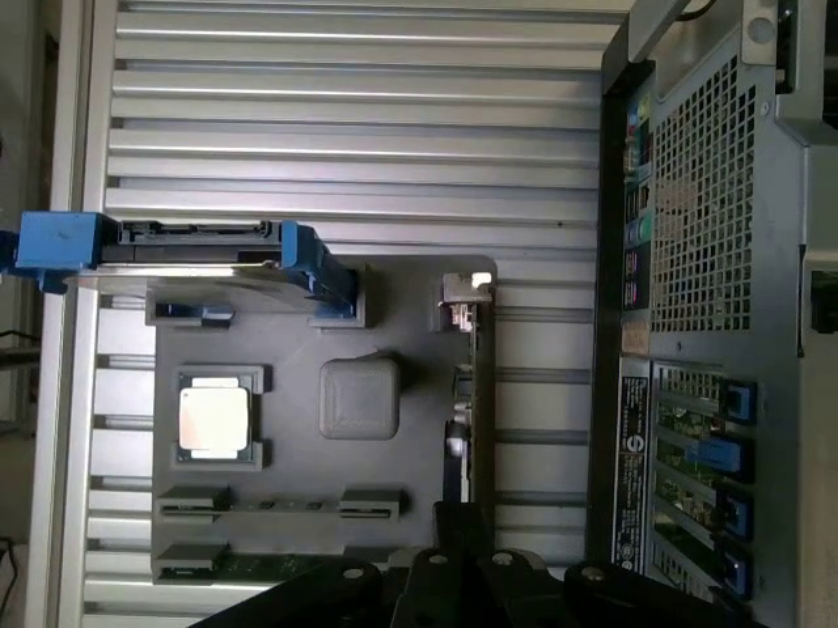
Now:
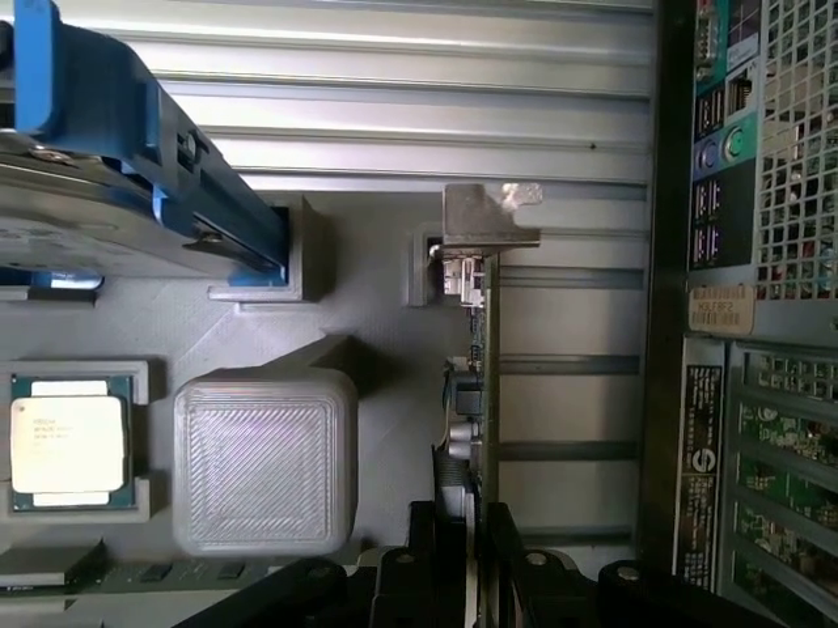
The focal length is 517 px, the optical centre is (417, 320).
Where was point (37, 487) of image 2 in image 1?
[194, 445]
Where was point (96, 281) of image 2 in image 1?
[230, 314]
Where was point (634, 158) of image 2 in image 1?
[588, 232]
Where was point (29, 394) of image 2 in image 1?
[190, 386]
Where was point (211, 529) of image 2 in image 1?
[335, 423]
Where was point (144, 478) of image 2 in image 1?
[259, 442]
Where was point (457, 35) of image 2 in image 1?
[467, 152]
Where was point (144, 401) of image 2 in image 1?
[260, 391]
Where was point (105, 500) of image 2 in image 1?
[235, 456]
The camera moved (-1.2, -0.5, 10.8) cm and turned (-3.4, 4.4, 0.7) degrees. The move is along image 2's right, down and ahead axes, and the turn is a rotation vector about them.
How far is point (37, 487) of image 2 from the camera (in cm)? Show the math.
In image 1: (194, 445)
Lens distortion: small
Corrected for the turn = (194, 445) rotated by (3.4, -4.4, -0.7) degrees = (150, 420)
Shift in x = 150 - 37 = 113 px
Pixels from centre = 150 - 417 = -267 px
Depth = (focal length * move right - pixels from centre * move ahead) / shift = (517 * (-1.2) - (-267) * 10.8) / 113 = (-620.4 - (-2883.6)) / 113 = 2263.2 / 113 = 20.0 cm
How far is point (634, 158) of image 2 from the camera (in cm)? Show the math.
In image 1: (588, 232)
Lens distortion: small
Corrected for the turn = (588, 232) rotated by (3.4, -4.4, -0.7) degrees = (545, 201)
Shift in x = 545 - 634 = -89 px
Pixels from centre = 545 - 417 = 128 px
Depth = (focal length * move right - pixels from centre * move ahead) / shift = (517 * (-1.2) - 128 * 10.8) / (-89) = (-620.4 - 1382.4) / (-89) = -2002.8 / (-89) = 22.5 cm
